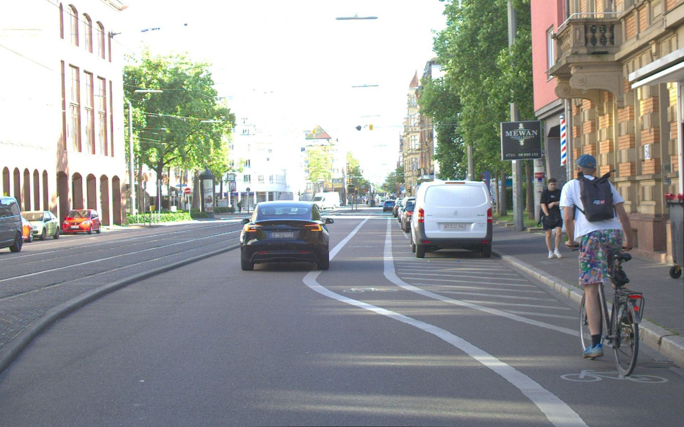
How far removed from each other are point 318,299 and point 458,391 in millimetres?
9012

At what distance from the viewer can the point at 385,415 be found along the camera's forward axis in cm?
881

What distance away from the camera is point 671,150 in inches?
952

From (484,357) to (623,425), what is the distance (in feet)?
12.5

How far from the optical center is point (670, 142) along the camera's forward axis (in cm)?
2417

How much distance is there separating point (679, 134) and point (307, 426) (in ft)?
57.1

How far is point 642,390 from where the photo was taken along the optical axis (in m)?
10.2

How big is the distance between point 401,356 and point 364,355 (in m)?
0.37

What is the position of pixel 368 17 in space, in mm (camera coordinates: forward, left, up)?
(47966, -1117, 7485)

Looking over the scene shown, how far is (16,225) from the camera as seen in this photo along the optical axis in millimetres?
39937

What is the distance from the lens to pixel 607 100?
1164 inches

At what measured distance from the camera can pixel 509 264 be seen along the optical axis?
28405 mm

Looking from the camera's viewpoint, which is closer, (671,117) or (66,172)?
(671,117)

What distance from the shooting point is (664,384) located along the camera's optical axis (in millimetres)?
10622

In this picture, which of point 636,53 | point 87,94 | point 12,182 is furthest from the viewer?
point 87,94

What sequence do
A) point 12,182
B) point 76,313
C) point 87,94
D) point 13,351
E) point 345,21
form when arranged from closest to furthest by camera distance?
point 13,351 → point 76,313 → point 345,21 → point 12,182 → point 87,94

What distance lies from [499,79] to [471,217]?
21.3 meters

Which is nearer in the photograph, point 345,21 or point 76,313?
point 76,313

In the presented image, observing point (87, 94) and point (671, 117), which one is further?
point (87, 94)

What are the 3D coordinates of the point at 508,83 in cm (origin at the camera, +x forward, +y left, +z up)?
(4961, -686, 510)

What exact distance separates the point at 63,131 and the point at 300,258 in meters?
49.7

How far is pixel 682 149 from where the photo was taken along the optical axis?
74.0ft

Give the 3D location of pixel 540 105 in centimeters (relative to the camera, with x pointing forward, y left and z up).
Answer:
(4618, -760, 389)
